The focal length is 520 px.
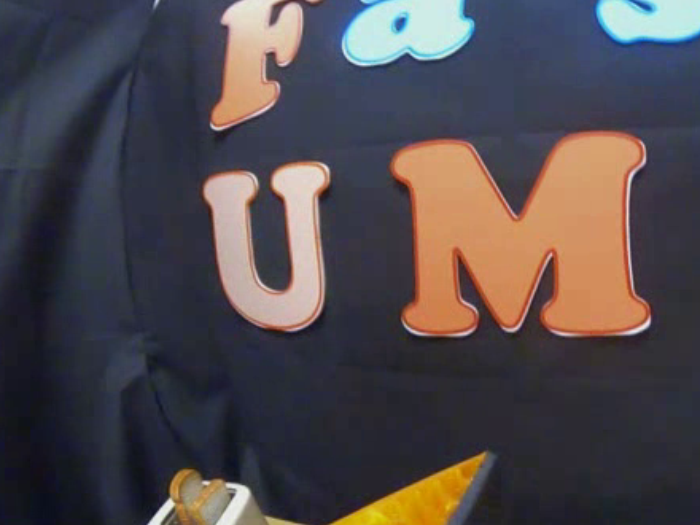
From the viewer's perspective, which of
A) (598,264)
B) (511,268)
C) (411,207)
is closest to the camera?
(598,264)

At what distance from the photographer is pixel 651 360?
608 mm

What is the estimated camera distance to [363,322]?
825 millimetres

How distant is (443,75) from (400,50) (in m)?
0.10

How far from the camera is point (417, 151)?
754 mm

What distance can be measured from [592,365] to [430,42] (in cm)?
61.3

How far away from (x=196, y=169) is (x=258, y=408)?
51.2 centimetres

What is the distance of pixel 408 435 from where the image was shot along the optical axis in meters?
0.81

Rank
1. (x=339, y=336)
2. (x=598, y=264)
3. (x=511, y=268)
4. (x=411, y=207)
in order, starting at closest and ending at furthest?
(x=598, y=264) < (x=511, y=268) < (x=411, y=207) < (x=339, y=336)

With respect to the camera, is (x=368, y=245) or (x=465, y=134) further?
(x=368, y=245)

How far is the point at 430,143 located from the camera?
74.5 centimetres

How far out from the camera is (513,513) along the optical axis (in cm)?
73.4

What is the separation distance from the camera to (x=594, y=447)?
65.9cm

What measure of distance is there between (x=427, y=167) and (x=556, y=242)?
22.6 cm

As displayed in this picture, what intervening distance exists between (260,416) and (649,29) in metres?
1.00

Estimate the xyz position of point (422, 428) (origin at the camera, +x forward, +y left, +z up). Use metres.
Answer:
(0.793, -0.095, -0.297)

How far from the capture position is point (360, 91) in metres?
0.81

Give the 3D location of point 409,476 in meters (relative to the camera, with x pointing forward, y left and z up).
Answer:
(0.819, -0.064, -0.404)

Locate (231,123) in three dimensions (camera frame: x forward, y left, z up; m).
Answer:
(0.953, 0.249, 0.280)

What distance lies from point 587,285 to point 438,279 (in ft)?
0.71

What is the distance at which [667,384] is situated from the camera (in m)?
0.60

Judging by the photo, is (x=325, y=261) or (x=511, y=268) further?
(x=325, y=261)

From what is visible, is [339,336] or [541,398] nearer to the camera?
[541,398]
